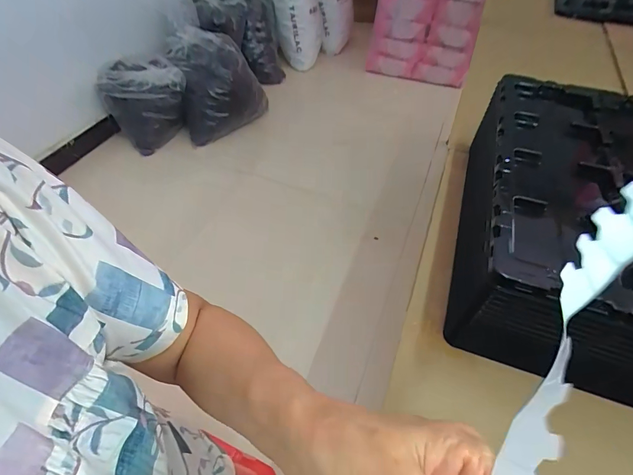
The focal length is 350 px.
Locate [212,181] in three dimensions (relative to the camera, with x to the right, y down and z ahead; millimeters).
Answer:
(-541, -289, 1815)

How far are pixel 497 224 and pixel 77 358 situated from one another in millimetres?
328

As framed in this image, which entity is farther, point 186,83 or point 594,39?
point 186,83

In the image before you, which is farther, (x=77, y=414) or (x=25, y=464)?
(x=77, y=414)

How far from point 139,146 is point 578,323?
176.6 centimetres

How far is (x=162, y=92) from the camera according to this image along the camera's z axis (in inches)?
59.60

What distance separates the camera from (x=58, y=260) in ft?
0.683

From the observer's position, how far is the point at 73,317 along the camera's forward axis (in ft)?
0.690

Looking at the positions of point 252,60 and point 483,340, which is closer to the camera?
point 483,340

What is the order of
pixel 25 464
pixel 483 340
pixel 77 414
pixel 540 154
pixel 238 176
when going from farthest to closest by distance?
pixel 238 176, pixel 540 154, pixel 483 340, pixel 77 414, pixel 25 464

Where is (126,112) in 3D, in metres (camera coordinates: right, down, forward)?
(-0.828, -0.544, 1.531)

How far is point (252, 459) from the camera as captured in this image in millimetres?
895

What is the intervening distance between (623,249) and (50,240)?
316 mm

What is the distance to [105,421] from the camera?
0.710 ft

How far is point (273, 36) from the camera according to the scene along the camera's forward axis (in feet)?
7.676

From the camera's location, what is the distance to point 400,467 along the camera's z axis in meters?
0.149

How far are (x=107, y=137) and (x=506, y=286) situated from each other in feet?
6.397

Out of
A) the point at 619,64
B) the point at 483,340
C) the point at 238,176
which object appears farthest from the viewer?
the point at 238,176

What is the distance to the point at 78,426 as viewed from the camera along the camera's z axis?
203 millimetres

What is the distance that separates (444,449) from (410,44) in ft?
6.554

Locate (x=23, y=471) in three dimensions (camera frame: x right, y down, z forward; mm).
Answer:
(-141, 112, 168)

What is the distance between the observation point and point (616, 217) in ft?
0.590

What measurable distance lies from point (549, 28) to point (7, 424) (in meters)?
1.283
